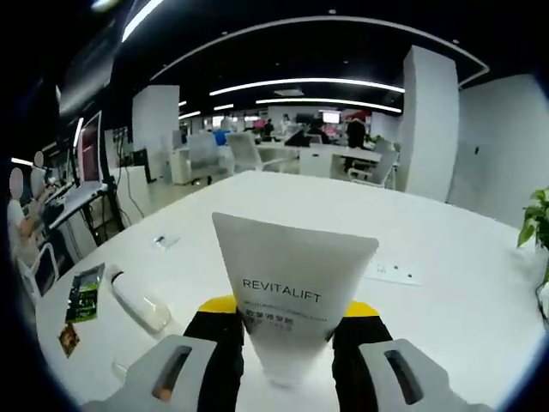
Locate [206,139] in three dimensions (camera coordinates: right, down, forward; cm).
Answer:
(-116.0, -110.5, 230.2)

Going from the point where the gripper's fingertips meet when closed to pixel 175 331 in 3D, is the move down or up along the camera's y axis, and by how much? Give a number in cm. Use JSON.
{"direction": "down", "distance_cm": 9.9}

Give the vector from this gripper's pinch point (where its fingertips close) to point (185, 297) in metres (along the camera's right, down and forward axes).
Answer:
(-0.165, 0.071, 0.100)

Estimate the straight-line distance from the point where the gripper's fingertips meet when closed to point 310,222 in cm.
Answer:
33.2

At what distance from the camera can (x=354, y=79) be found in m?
3.24

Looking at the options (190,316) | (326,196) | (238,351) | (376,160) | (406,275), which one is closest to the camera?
(238,351)

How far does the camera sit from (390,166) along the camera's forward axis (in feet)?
4.81

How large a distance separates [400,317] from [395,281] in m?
0.08

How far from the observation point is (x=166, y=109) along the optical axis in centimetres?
307.2

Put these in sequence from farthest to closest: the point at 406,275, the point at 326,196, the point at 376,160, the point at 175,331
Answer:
the point at 376,160 > the point at 326,196 > the point at 406,275 > the point at 175,331

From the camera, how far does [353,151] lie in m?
2.30

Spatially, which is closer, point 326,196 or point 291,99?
point 326,196

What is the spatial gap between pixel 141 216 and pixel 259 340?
6.687ft

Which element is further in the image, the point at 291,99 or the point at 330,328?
the point at 291,99

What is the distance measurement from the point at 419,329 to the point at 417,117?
2.56 meters

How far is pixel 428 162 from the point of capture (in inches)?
71.11

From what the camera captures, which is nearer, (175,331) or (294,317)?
(294,317)

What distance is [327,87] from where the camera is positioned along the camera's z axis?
159.85 inches

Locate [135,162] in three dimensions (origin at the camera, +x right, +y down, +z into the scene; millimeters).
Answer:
(-3300, -1152, 2824)

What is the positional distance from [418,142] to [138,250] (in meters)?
2.75

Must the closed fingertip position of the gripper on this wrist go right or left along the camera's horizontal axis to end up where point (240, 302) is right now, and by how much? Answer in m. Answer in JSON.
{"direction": "left", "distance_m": 0.030}

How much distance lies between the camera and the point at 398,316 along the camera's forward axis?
198 mm

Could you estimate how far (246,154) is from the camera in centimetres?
167.8

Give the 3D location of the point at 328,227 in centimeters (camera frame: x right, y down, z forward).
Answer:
(10.3, 2.9, 43.5)

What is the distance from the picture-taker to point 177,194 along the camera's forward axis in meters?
2.51

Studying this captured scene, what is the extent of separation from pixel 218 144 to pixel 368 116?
412.2 cm

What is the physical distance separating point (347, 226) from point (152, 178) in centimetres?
433.4
